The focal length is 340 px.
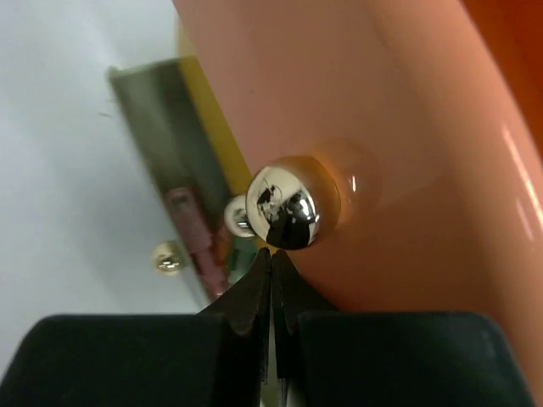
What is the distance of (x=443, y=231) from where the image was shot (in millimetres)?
62

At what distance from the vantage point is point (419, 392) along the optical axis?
0.030 meters

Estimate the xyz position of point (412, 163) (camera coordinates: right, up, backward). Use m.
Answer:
(0.026, 0.008, -0.063)

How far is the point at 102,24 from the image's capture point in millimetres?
280

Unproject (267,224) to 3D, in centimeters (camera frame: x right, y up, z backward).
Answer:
(-0.3, -0.4, -9.0)

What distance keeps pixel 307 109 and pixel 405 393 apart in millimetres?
69

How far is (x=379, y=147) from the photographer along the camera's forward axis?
0.226 ft

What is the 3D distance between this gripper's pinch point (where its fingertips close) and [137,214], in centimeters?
16.0

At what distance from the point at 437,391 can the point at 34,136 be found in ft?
1.001

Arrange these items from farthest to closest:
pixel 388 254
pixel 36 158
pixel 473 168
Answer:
pixel 36 158 > pixel 388 254 > pixel 473 168

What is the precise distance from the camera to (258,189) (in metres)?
0.091

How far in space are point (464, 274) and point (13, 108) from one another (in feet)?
1.021

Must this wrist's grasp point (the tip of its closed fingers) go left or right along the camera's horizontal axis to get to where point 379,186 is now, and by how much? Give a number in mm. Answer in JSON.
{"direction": "right", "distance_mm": 25}

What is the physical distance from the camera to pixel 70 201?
25.1 cm

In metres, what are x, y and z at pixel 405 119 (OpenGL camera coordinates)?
(0.024, 0.016, -0.062)

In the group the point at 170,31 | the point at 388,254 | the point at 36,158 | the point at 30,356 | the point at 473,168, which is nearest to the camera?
the point at 30,356

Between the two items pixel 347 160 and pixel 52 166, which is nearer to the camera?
pixel 347 160

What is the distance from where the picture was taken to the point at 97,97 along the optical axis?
0.884ft

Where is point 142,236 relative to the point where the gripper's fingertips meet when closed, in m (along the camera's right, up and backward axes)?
(-0.104, -0.002, -0.115)

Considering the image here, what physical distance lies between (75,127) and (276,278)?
0.236 m

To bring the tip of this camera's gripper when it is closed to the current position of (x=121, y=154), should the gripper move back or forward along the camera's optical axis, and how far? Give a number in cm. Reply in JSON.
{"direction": "forward", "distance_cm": 12.0}

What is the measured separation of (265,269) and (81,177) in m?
0.208

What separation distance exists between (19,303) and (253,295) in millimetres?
225

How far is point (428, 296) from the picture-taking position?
0.070 metres

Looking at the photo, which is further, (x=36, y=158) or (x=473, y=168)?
(x=36, y=158)

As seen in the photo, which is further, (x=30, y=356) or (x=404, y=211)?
(x=404, y=211)

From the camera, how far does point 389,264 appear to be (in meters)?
0.076
